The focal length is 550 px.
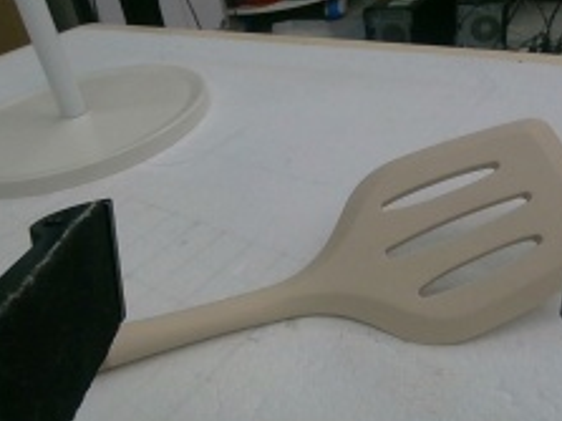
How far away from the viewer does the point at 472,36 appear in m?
1.793

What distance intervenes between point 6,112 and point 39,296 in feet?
1.489

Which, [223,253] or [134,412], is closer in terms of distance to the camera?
[134,412]

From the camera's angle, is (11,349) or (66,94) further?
(66,94)

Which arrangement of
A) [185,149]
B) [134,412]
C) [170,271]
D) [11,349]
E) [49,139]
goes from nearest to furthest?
[11,349] → [134,412] → [170,271] → [185,149] → [49,139]

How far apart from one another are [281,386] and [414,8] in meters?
1.735

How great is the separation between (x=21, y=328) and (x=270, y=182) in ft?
0.820

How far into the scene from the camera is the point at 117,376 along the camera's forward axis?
0.209m

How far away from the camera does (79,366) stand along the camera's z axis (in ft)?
0.264

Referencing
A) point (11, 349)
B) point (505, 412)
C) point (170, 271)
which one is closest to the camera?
point (11, 349)

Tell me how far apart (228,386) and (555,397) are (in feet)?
0.355

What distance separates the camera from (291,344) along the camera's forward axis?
209mm

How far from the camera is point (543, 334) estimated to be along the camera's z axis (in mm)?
192

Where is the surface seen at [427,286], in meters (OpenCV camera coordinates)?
(0.054, 0.028, 0.202)

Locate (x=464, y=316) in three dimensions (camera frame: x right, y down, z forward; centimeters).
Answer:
(6.5, 3.7, 19.2)

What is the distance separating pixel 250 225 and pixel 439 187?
9.7 centimetres

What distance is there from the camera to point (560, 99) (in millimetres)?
337

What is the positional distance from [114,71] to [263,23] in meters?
2.906

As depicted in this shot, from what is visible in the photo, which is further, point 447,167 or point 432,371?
point 447,167

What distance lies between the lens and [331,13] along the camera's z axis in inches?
126.53

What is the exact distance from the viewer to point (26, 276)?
0.069 metres

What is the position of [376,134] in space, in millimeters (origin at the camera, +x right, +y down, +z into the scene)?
(59, -47, 340)

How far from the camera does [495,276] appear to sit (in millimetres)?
194
